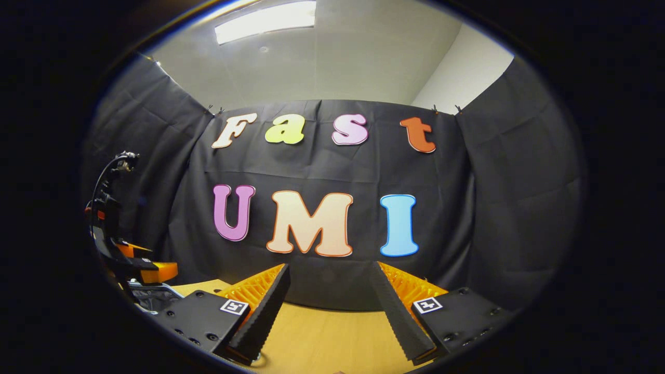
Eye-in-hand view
Find the depth of point 321,183. (in mm) No need to be exact. Reply in plain English.
The depth of point 321,183 is 782 mm.

camera to point 239,261 distance pls
(in mm) No need to be exact. Reply in plain English.
The photo places point 239,261 at a depth of 644 mm.

distance from camera to point 441,225? (in mm) No need to be exact. Reply in plain English.
Measured from the camera, point 441,225 is 670 mm away.

how much further is point 336,78 than point 447,160 from the cam
(in mm) No need to be exact. Reply in plain English.
Compared with point 447,160, point 336,78 is farther from the lens by 1040 mm.

Need to know if point 335,81 is further from the camera than point 446,185. True or false?
True.

What's the spatial distance between point 441,225 and point 335,81? (in mm) No need to be exact. Reply in plain English.
From point 441,225 to point 335,81 it is 2340 mm.

